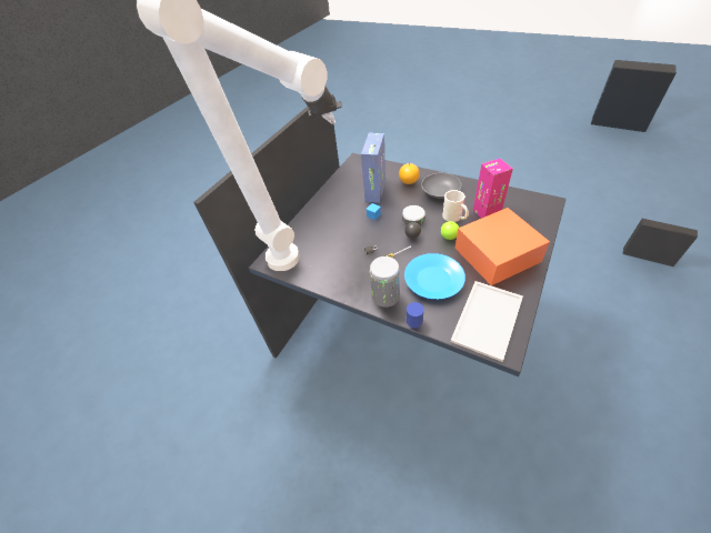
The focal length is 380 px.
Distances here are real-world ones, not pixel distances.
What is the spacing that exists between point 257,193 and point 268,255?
29.0 cm

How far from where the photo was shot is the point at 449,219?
4.520 ft

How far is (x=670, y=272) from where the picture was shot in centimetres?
201.3

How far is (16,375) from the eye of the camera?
1.939 metres

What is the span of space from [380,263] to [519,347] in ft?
1.450

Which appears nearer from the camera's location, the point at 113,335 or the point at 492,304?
the point at 492,304

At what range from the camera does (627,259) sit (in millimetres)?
2097

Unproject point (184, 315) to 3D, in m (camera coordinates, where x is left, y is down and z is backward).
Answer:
(0.948, 0.275, -2.102)

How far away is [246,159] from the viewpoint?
0.982 meters

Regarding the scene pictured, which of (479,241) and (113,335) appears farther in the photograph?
(113,335)

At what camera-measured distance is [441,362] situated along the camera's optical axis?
178.5cm

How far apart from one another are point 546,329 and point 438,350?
54.3 centimetres

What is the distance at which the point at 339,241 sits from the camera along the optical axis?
1366 mm

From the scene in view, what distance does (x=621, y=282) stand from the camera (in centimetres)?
199.7

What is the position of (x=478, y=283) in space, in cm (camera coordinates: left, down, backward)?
(-38.1, 5.3, -117.3)

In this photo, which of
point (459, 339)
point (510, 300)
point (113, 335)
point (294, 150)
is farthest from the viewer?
point (113, 335)

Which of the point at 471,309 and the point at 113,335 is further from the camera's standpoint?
the point at 113,335

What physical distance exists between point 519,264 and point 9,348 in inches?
101.98

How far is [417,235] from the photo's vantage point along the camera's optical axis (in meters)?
1.315

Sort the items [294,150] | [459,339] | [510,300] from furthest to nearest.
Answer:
[294,150]
[510,300]
[459,339]

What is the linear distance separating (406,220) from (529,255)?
0.433m

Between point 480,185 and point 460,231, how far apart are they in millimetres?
216

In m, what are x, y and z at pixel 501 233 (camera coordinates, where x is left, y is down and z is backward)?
(-0.460, -0.103, -1.192)
